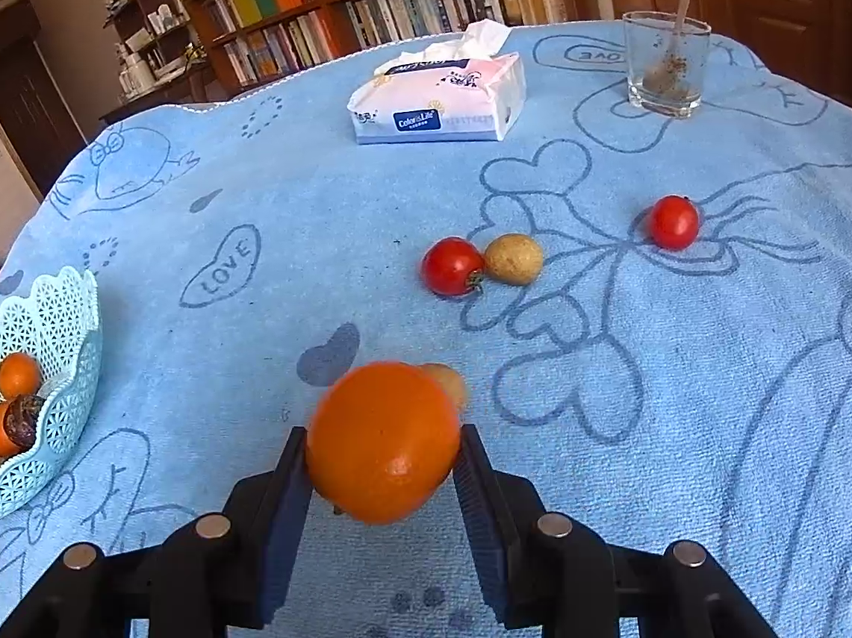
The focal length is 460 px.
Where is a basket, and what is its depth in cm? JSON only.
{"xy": [53, 322], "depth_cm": 29.7}
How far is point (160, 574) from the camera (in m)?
0.061
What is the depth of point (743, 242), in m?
0.183
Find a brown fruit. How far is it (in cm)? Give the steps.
Position in the image: (514, 258)
Endpoints: (484, 259), (543, 259)
Size in the image = 543 - 484 = 59 px
True size: about 2.7 cm
Distance = focal length * true size / size in the image = 460 * 2.7 / 59 = 21.1 cm
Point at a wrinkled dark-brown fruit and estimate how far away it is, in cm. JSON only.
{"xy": [20, 423], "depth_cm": 20.9}
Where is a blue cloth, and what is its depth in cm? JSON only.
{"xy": [770, 393], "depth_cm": 13.2}
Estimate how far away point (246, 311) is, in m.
0.265
